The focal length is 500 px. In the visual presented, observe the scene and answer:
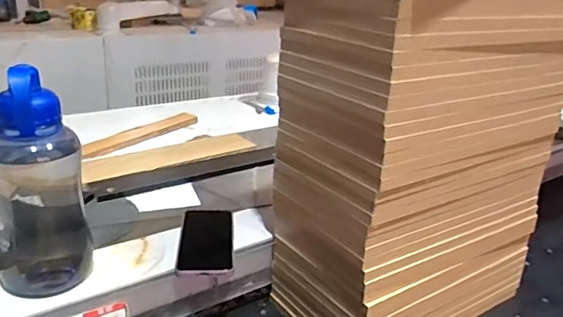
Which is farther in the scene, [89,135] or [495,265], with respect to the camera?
[89,135]

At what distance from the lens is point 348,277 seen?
615mm

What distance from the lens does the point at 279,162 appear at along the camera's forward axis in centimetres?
69.5

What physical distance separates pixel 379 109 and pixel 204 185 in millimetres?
477

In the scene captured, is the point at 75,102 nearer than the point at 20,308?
No

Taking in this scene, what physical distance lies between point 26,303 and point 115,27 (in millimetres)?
2090

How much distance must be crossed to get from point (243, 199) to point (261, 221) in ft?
0.283

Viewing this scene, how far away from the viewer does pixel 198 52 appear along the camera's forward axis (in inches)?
103.40

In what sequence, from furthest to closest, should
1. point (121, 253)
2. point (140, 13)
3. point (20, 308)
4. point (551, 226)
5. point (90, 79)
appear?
point (140, 13) → point (90, 79) → point (551, 226) → point (121, 253) → point (20, 308)

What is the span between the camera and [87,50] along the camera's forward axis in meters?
2.388

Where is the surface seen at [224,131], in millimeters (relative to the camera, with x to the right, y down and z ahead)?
(-132, -63, 1163)

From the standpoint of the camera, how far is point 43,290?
2.001ft

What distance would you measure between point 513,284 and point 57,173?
0.710m

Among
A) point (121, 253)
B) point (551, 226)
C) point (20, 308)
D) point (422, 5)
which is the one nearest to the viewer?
point (422, 5)

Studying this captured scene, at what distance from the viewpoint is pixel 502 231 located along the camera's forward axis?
2.476 feet

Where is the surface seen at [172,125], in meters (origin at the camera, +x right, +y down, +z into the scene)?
(-0.256, -0.078, 1.181)

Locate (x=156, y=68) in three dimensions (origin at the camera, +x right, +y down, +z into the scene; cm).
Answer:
(-64.6, -46.1, 258.2)

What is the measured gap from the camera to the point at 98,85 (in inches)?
97.51

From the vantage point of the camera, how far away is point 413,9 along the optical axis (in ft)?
1.600

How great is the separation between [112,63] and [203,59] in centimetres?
46.8

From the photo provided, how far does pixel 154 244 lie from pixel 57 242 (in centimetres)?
15.2

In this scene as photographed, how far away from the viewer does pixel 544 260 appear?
0.949 meters

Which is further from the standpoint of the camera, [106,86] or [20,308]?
[106,86]
